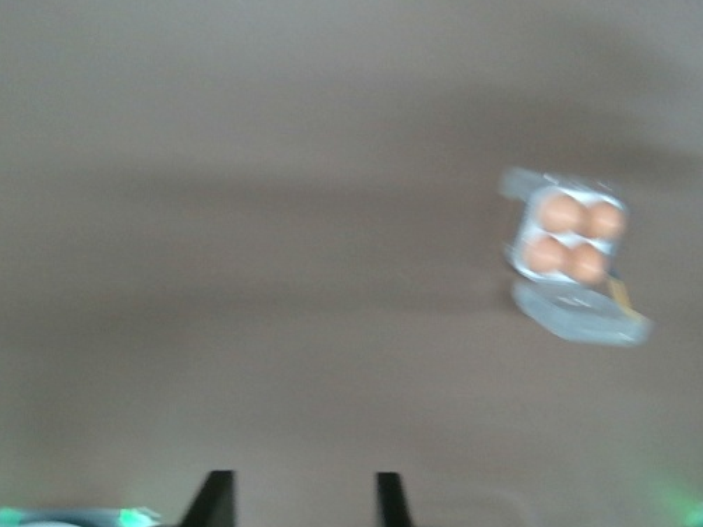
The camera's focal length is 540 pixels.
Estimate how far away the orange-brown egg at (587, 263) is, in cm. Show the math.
Real size ≈ 3.8 cm
Opposite edges: (576, 280), (597, 249)
Size in pixels = √((597 − 576)² + (280 − 249)²) = 37 px
Distance from the camera = focal length × real size / size in pixels = 540 × 3.8 / 37 = 55.5 cm
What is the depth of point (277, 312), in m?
0.584
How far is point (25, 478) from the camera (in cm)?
61.7
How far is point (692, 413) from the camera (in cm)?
76.7
